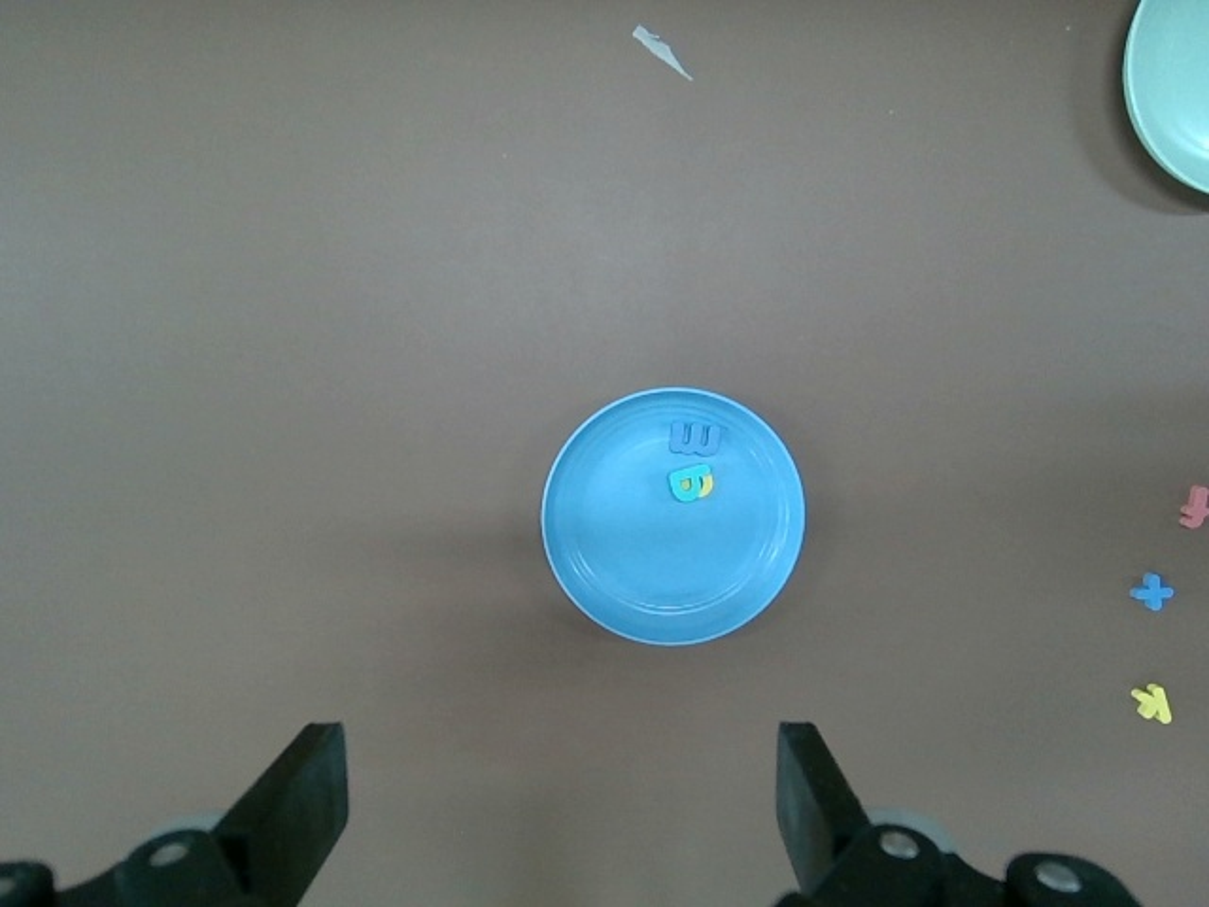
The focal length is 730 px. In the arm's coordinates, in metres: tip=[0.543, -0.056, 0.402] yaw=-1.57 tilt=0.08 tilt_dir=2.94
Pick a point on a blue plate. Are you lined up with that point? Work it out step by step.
Blue plate: at (673, 505)
Going straight down, the gripper lands at: (604, 458)
Gap right in the image ≈ 0.052 m
Gap up in the image ≈ -0.039 m
Image right, in the arm's axes = (cos(yaw), sin(yaw)) = (cos(-1.57), sin(-1.57)) = (0.001, -1.000)
Image up, in the arm's axes = (-sin(yaw), cos(yaw)) = (1.000, 0.001)
Move = gap right × image right + gap up × image up = 0.052 × (0.001, -1.000) + (-0.039) × (1.000, 0.001) = (-0.039, -0.052) m
Target = tip + move = (0.543, -0.056) + (-0.039, -0.052) = (0.504, -0.108) m
Distance to move = √((-0.039)² + (-0.052)²) = 0.065 m
Lined up (within 0.02 m)? 0.065 ≥ 0.02, so no
